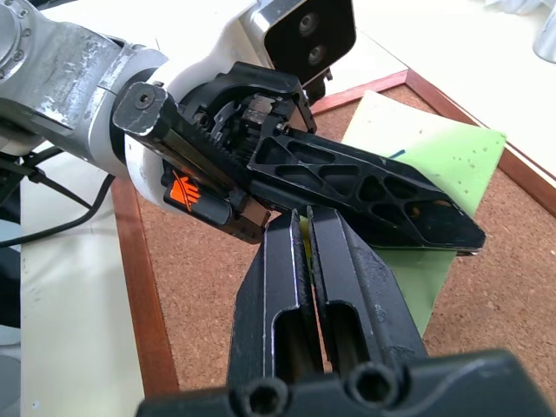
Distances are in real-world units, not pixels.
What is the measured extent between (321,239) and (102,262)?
21.3 cm

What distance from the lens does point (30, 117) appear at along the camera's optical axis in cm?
14.1

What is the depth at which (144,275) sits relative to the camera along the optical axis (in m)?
0.226

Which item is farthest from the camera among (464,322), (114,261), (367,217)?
(114,261)

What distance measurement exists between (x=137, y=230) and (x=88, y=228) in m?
0.046

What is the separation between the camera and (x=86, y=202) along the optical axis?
0.273m

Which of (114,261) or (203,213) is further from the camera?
(114,261)

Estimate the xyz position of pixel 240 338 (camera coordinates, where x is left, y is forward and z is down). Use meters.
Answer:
(0.006, 0.062, 0.024)

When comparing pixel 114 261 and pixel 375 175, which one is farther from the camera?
pixel 114 261

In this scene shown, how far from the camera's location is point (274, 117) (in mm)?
118

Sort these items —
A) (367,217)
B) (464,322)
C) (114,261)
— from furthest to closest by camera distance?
(114,261), (464,322), (367,217)

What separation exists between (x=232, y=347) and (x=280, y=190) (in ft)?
0.199

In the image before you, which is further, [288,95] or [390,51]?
[390,51]

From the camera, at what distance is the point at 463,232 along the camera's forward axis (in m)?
0.101

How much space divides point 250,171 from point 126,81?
0.216 feet

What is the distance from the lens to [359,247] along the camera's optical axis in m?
0.076

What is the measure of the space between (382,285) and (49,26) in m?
0.164

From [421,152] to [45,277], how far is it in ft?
0.834

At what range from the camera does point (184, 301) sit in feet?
0.702

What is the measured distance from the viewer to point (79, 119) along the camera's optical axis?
0.130m

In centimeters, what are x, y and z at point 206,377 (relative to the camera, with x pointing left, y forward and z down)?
(3.7, 18.7, 9.3)

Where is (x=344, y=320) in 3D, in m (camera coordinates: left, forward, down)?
(-0.013, 0.063, 0.021)

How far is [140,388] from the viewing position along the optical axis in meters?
0.191
